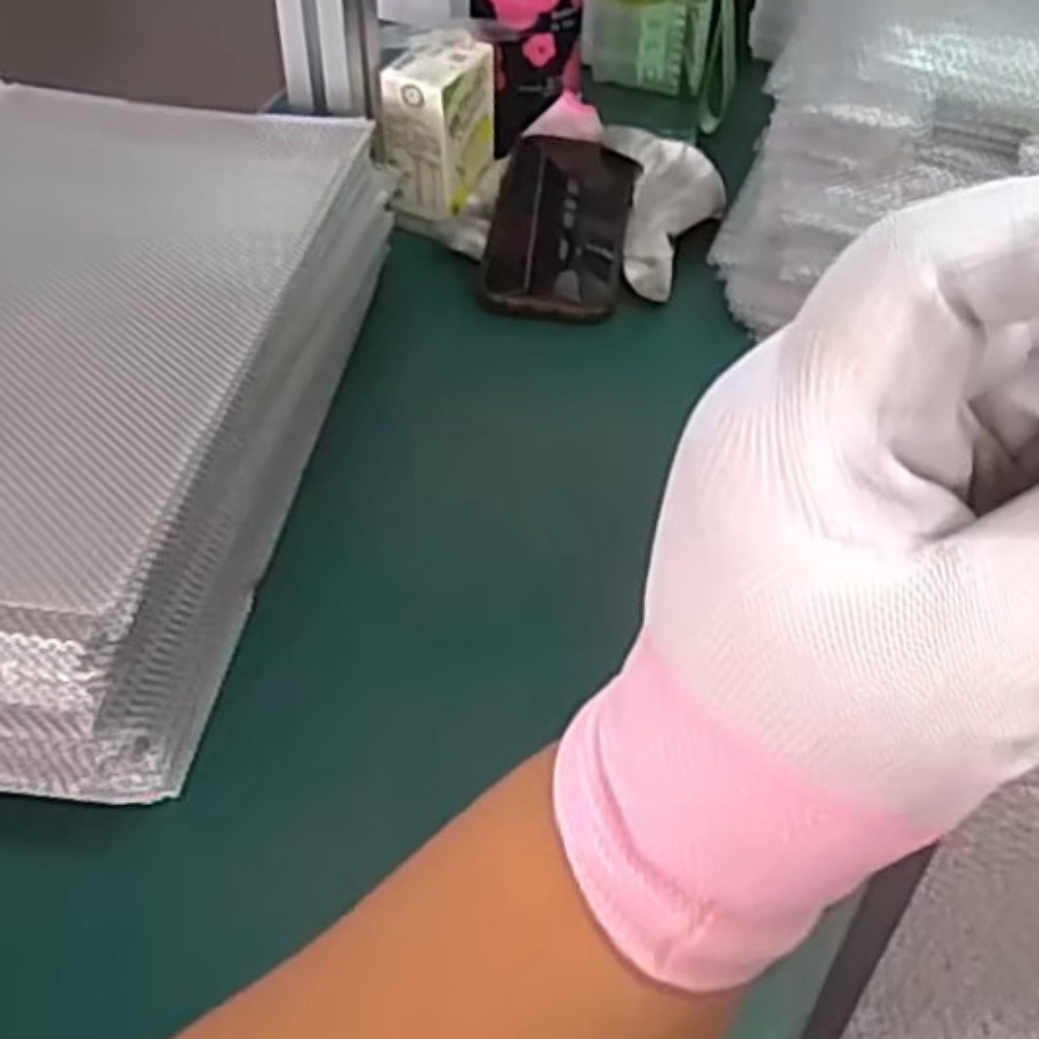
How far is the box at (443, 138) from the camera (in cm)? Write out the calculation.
Endpoints: (437, 30), (436, 225)
Physical size ≈ 12.0 cm
Apparent size = sqrt((437 - 436)^2 + (225 - 30)^2) = 195 px
Focal length ≈ 1190 px
Distance from the camera = focal length * physical size / apparent size = 1190 * 12.0 / 195 = 73.2 cm
